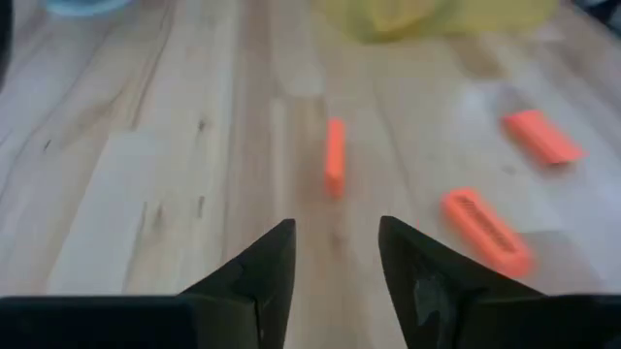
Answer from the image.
If an outpainting tool extended the scene outward past the orange stub at [335, 145], away from the orange eraser at [497, 241], which border would grow, right or left?
Answer: left
Where would you grab the orange eraser at [497, 241], its left or right side, to pull it out toward the nearest side edge of the image?
Answer: right
